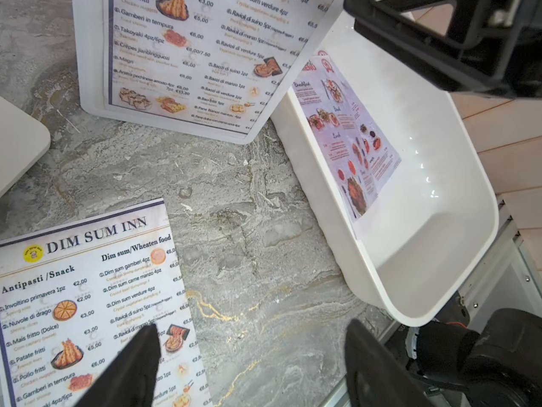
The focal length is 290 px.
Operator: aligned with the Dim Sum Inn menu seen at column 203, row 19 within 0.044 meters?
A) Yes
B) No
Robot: B
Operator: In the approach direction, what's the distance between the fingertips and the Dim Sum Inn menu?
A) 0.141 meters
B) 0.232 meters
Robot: A
